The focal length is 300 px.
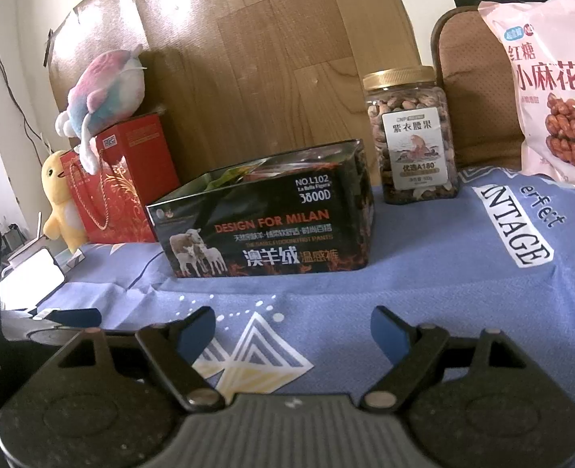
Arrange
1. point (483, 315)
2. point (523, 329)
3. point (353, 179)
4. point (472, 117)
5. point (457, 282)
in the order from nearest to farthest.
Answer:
point (523, 329), point (483, 315), point (457, 282), point (353, 179), point (472, 117)

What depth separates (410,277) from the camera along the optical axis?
193mm

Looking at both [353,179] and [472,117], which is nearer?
[353,179]

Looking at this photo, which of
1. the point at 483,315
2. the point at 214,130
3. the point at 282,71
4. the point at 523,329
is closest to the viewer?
the point at 523,329

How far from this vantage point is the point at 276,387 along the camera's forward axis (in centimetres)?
14.5

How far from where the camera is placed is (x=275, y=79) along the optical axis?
15.04 inches

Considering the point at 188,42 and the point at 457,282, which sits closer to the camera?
the point at 457,282

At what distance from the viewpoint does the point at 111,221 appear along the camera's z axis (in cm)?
43.9

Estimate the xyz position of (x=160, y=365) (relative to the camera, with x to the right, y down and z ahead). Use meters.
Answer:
(-0.032, 0.033, 0.066)

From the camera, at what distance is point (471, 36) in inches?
10.16

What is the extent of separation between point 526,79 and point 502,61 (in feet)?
0.190

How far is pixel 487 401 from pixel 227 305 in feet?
0.655

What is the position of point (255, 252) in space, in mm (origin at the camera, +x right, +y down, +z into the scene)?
(-26, 15, 244)

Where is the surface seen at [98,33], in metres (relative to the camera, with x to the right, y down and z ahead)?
(-0.367, -0.388, 0.393)

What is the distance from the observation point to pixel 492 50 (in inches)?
9.95

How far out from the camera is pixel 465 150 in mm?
336

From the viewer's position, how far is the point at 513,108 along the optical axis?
0.909 feet

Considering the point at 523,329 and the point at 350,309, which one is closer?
the point at 523,329

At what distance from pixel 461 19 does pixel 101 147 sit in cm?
53.0

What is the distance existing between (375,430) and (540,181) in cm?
33.3

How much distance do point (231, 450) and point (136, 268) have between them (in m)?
0.351

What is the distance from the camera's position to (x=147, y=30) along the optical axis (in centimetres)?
37.8

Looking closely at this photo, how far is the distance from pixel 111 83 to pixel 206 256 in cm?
30.8
